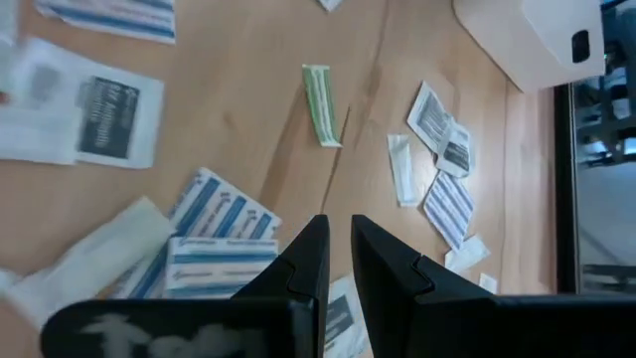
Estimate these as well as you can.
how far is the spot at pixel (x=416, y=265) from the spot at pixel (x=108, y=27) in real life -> My estimate is 7.0 inches.
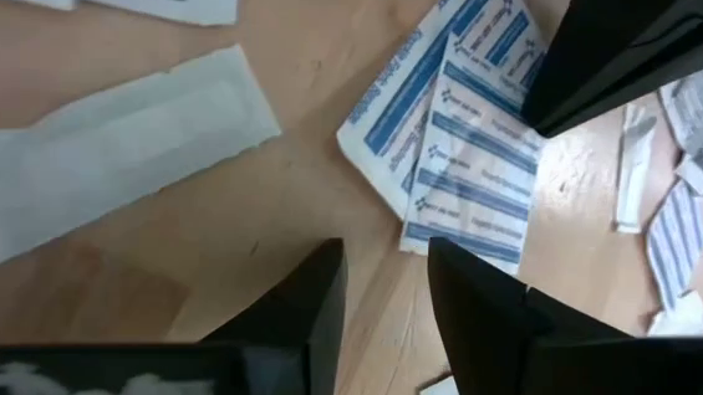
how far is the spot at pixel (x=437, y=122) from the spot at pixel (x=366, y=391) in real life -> My estimate is 3.1 inches.
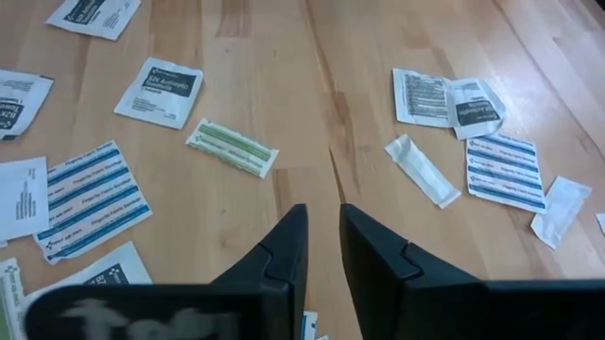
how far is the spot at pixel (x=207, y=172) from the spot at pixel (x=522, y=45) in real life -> My estimate is 12.8 inches.
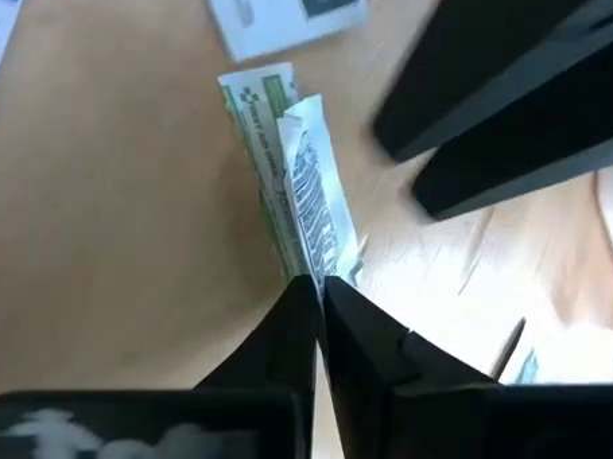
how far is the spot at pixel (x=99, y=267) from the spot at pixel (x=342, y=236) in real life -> My estimate is 2.6 inches.
